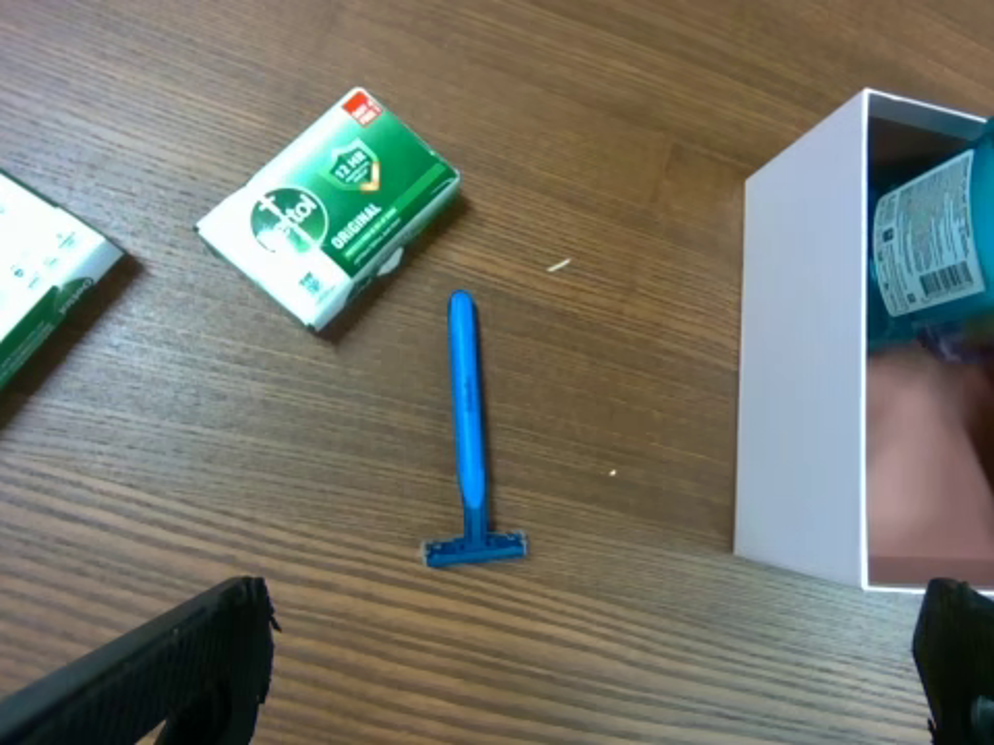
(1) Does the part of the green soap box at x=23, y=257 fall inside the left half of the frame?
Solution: Yes.
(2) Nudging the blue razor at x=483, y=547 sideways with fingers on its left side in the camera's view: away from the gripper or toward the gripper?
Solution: Toward the gripper.
